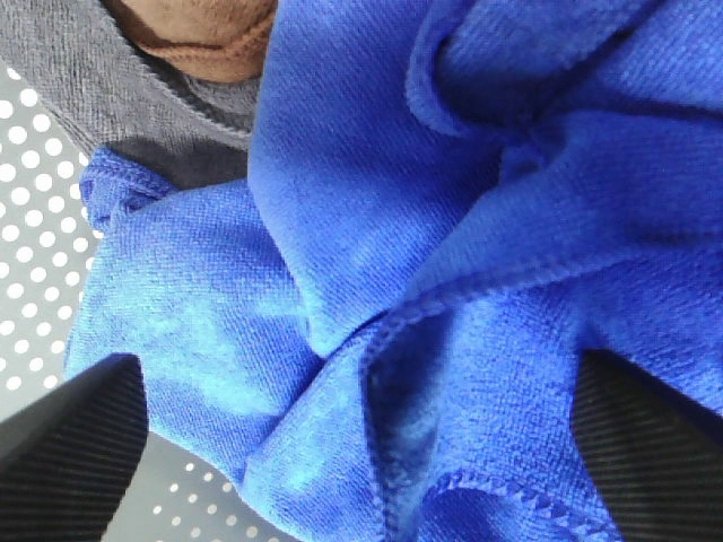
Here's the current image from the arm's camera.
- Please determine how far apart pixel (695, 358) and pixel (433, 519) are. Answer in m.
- 0.077m
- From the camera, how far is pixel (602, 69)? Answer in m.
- 0.113m
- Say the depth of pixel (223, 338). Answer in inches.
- 6.7in
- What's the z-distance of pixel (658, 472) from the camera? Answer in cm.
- 9.3cm
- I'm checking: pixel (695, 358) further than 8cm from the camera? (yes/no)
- Yes
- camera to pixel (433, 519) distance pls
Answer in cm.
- 15.0cm
